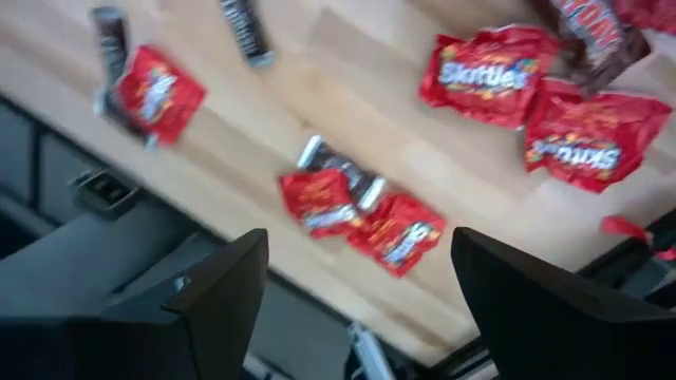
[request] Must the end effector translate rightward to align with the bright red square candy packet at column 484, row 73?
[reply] yes
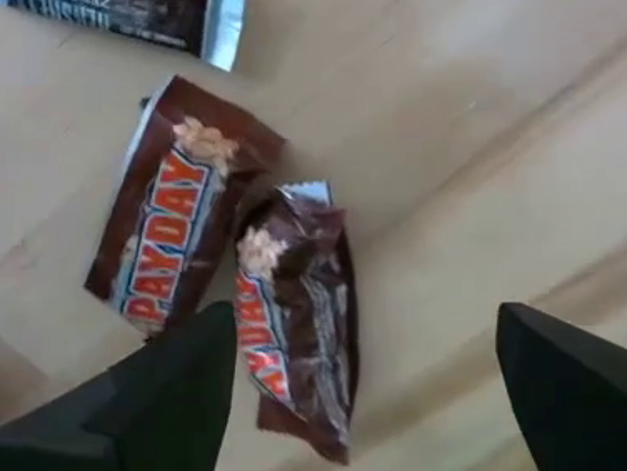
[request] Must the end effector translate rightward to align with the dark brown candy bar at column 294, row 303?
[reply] no
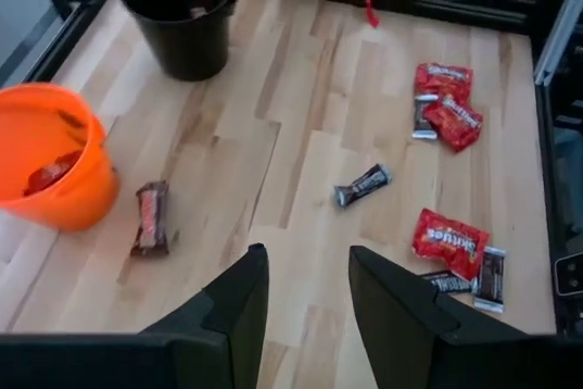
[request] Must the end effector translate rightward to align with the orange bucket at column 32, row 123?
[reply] no
